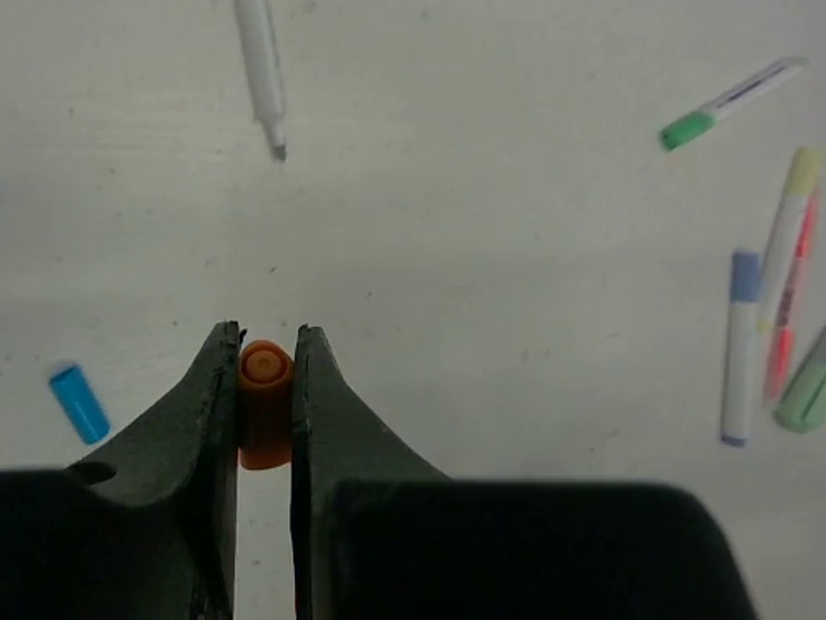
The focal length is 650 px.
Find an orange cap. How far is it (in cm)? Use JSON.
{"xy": [265, 395], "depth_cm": 12.5}
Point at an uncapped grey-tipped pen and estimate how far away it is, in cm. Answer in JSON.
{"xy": [255, 20], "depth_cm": 27.9}
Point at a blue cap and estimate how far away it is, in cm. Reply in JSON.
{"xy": [80, 404], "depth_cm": 25.9}
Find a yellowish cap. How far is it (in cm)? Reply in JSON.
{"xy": [806, 169], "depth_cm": 41.8}
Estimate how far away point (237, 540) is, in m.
0.294
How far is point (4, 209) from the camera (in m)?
0.251
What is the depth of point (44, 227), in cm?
25.6
